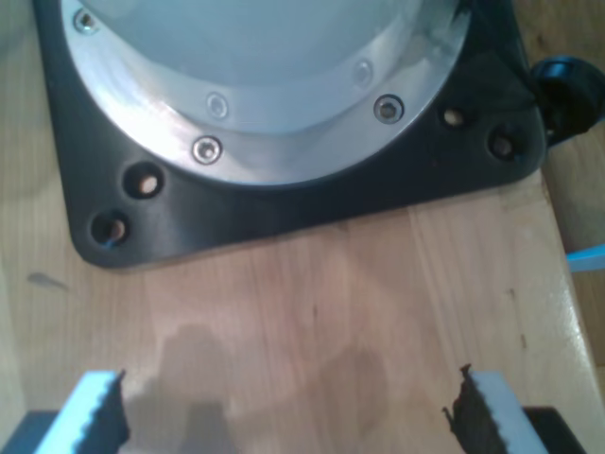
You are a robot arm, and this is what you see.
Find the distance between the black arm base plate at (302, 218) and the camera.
16.8 centimetres
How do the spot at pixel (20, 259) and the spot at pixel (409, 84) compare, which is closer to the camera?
the spot at pixel (409, 84)
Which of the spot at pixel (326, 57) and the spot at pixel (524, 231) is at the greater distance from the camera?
the spot at pixel (524, 231)
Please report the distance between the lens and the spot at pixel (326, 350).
17.1 centimetres
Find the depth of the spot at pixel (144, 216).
17.2 centimetres
